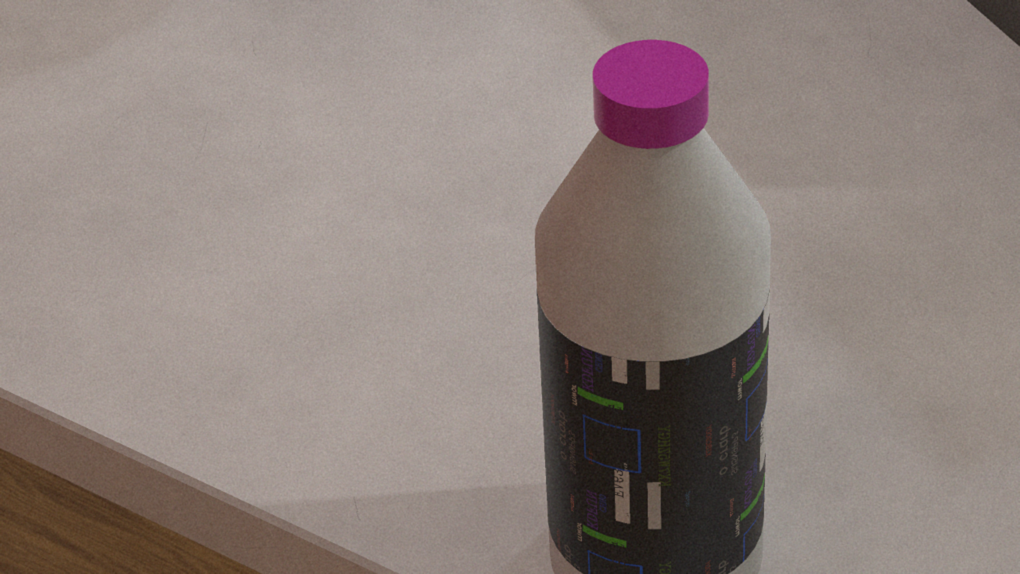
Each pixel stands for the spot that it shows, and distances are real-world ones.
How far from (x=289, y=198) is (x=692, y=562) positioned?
0.806 ft

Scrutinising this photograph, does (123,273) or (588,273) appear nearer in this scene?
(588,273)

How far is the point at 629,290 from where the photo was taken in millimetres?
697

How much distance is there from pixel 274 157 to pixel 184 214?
43 mm

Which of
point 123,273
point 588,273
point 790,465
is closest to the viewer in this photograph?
point 588,273

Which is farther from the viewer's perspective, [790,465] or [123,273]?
[123,273]

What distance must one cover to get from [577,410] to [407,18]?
12.70 inches

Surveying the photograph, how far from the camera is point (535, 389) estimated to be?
857 millimetres

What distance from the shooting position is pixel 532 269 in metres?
0.902

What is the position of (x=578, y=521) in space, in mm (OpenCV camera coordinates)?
(19, 67, 761)

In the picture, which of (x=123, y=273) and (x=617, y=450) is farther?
(x=123, y=273)

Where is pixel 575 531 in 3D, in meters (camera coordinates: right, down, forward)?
(0.019, 0.070, 0.765)

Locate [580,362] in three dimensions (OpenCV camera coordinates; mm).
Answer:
(19, 20, 719)

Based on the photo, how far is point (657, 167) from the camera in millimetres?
689

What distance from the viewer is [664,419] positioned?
2.369 feet

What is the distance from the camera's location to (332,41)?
1.009m

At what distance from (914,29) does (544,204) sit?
17.0 centimetres

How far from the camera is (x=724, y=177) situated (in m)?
0.702

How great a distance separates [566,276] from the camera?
0.705m

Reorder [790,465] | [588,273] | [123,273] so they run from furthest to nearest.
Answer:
1. [123,273]
2. [790,465]
3. [588,273]

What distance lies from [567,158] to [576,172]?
0.242m

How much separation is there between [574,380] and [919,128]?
0.274 meters

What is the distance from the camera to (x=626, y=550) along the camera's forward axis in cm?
75.7
